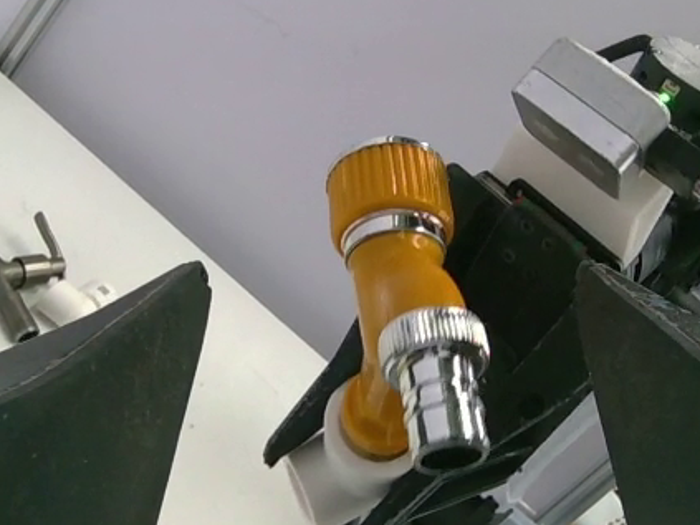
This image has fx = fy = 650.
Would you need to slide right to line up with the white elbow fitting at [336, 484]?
No.

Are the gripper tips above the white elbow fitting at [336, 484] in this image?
Yes.

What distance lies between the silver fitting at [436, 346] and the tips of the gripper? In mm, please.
Approx. 22mm.

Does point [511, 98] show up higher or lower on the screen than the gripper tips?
Higher.

